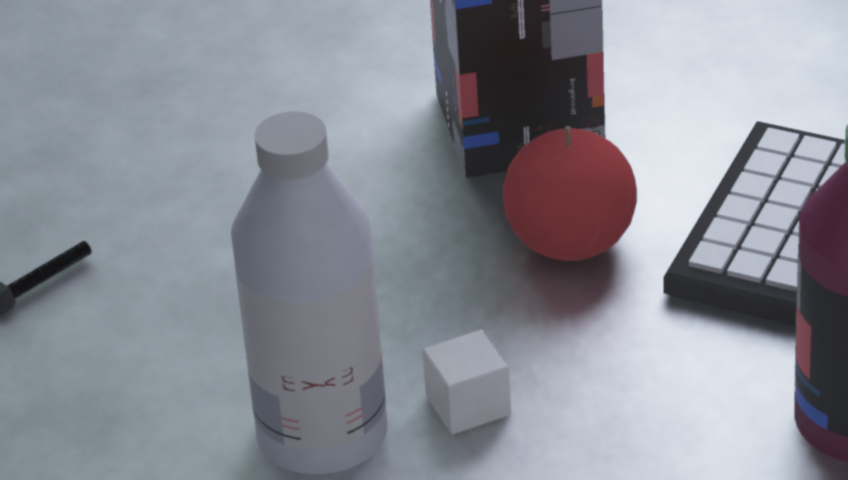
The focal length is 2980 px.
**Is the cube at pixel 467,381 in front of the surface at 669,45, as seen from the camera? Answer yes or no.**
yes

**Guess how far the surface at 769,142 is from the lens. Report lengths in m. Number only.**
1.46

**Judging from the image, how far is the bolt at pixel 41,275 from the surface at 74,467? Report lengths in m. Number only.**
0.13

